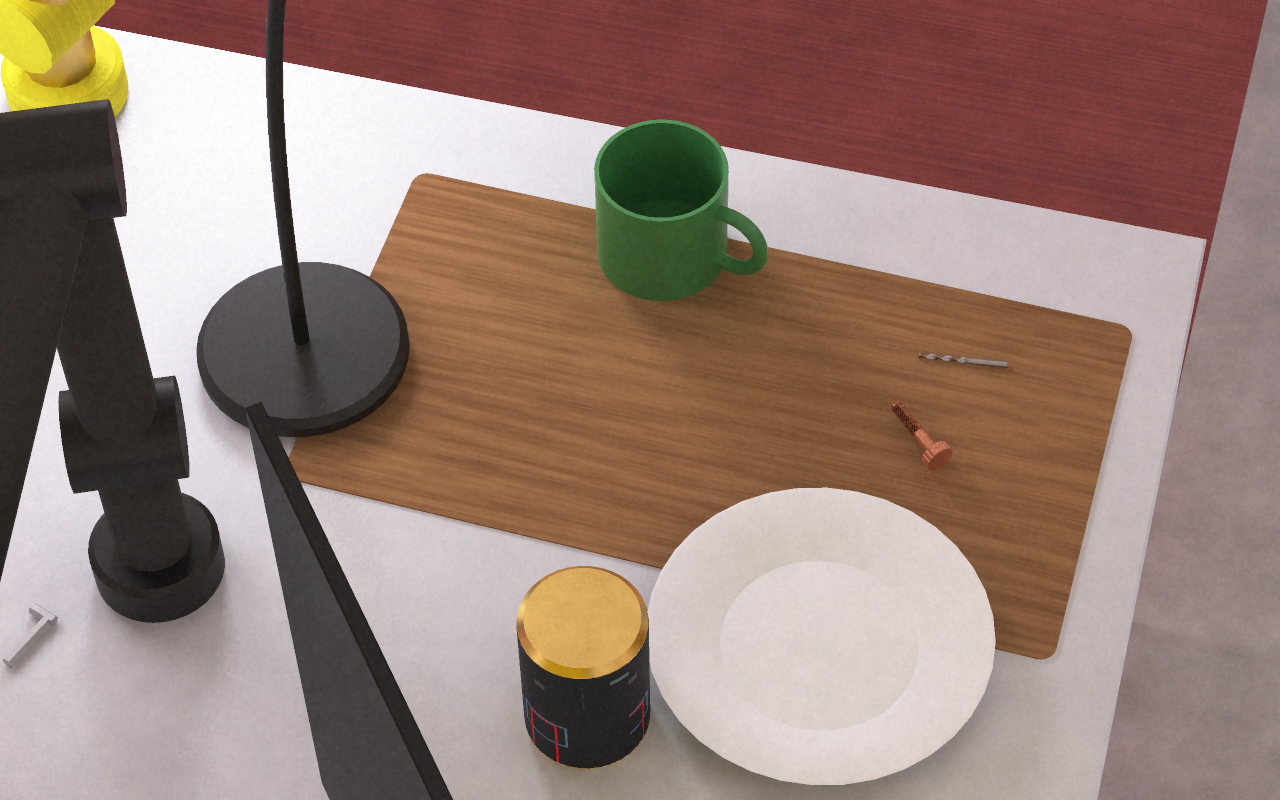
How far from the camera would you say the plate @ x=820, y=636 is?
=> 5.7 feet.
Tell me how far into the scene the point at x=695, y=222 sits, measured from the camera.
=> 6.0 feet.
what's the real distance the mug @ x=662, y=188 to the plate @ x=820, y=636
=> 1.2 feet.
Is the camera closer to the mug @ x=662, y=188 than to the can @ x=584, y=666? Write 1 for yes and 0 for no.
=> 0
